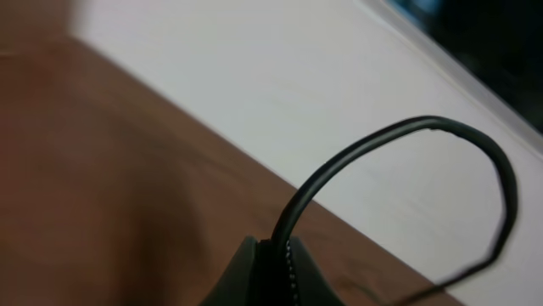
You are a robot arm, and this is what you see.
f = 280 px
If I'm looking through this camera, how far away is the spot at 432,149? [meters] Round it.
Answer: The distance from the camera to the spot at 432,149 is 0.50 meters.
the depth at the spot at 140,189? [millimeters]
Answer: From the viewpoint of this photo, the spot at 140,189 is 423 millimeters away.
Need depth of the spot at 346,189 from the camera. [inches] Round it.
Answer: The spot at 346,189 appears at a camera distance of 24 inches.
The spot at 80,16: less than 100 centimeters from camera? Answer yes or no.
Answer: Yes
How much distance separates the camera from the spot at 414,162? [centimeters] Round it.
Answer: In this image, the depth of the spot at 414,162 is roughly 53 centimeters.
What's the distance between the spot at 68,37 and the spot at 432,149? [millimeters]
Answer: Going straight from the spot at 68,37 to the spot at 432,149 covers 731 millimeters.
